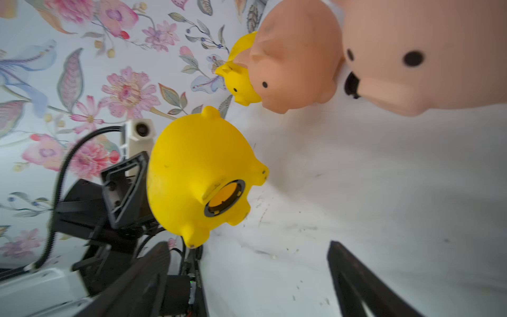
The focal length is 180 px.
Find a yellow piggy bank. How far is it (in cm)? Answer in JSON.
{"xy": [205, 168], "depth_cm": 12.8}
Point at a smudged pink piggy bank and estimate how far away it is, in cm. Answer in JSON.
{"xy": [293, 60], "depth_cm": 16.4}
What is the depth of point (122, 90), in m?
0.53
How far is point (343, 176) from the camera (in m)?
0.17
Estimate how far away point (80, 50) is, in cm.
47.7
